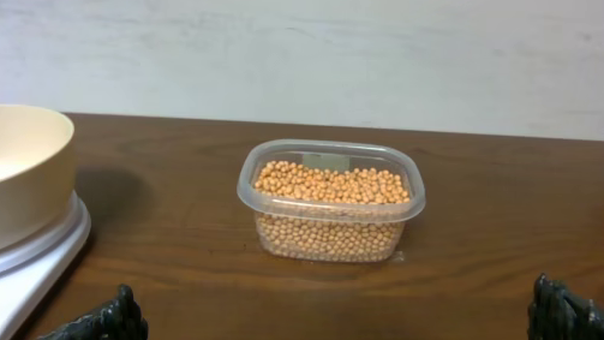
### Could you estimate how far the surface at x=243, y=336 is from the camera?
276 mm

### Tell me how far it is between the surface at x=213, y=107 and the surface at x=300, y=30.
176 mm

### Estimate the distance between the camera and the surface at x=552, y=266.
341 mm

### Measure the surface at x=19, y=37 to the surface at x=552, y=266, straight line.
711 mm

